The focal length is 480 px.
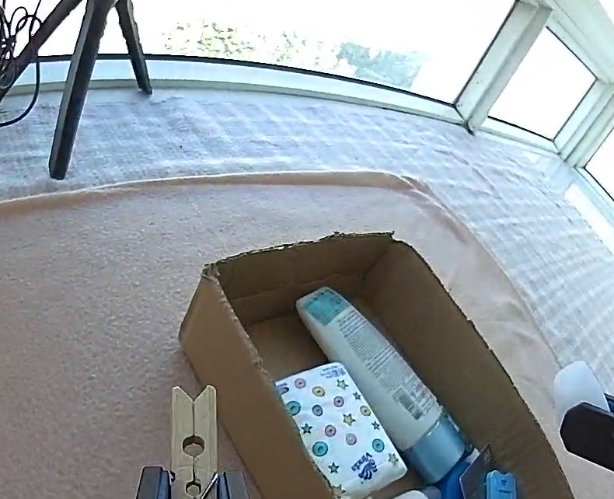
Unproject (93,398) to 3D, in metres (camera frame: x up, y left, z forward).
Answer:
(-0.076, 0.111, 0.223)

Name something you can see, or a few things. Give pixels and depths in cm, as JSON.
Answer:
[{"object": "cardboard box", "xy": [532, 441], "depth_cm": 28.0}]

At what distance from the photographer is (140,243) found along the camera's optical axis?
0.318 metres

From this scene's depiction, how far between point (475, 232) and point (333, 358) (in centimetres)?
38.1

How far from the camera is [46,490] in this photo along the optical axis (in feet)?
0.577

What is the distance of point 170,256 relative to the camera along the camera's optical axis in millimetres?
321

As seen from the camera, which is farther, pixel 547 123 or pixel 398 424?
pixel 547 123

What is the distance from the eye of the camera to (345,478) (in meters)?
0.211

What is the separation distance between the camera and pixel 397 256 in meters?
0.349

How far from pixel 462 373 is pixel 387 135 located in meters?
0.456

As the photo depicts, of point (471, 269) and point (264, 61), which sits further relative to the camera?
point (264, 61)

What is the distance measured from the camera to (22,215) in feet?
0.953

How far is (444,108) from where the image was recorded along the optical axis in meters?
0.935

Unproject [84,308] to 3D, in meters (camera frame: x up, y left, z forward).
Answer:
(-0.032, 0.131, 0.260)

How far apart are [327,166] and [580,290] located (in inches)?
18.34

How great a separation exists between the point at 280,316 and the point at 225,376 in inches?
3.52

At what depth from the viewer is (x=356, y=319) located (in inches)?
11.84

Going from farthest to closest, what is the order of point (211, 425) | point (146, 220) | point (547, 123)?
point (547, 123)
point (146, 220)
point (211, 425)
